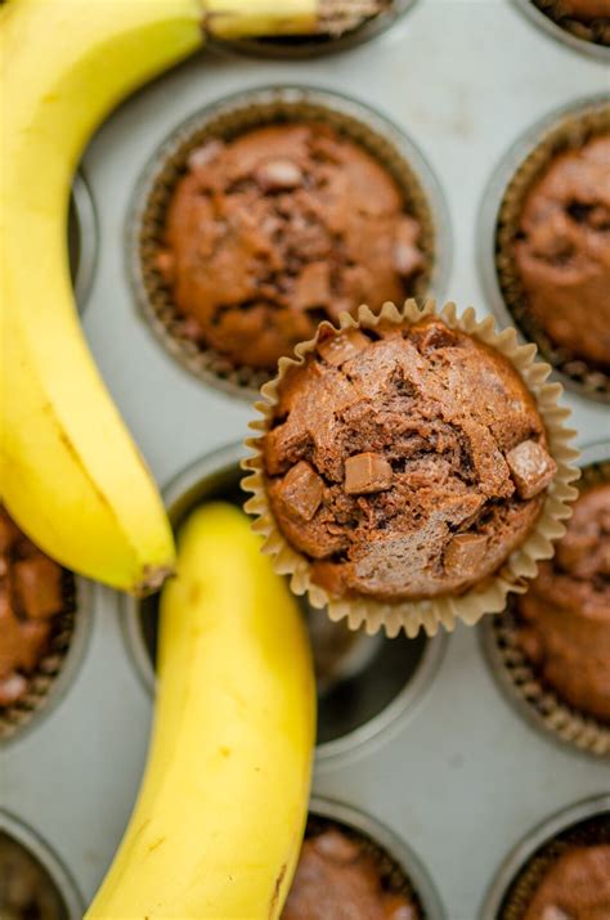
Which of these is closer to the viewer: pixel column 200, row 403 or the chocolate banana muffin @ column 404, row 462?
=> The chocolate banana muffin @ column 404, row 462
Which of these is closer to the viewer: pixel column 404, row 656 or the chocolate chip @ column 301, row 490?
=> The chocolate chip @ column 301, row 490
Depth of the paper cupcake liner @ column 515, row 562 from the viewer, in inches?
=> 11.2 inches
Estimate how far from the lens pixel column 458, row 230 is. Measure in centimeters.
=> 32.2 centimeters
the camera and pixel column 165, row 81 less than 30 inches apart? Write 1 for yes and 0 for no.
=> 1
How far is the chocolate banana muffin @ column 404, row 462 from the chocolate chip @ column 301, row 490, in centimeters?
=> 2.2 centimeters
